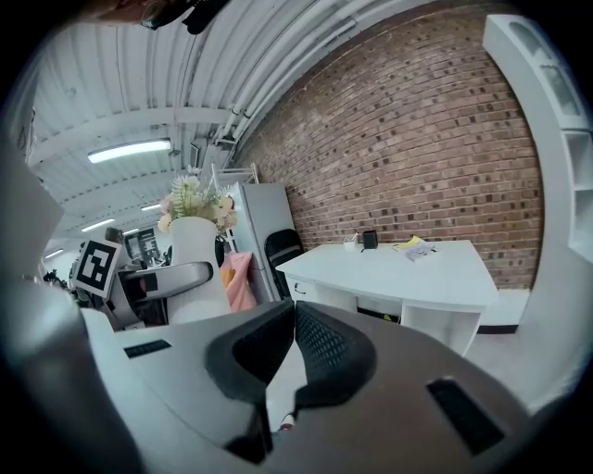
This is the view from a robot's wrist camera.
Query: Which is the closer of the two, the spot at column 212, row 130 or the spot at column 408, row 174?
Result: The spot at column 408, row 174
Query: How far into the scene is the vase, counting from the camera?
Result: 17.1 cm
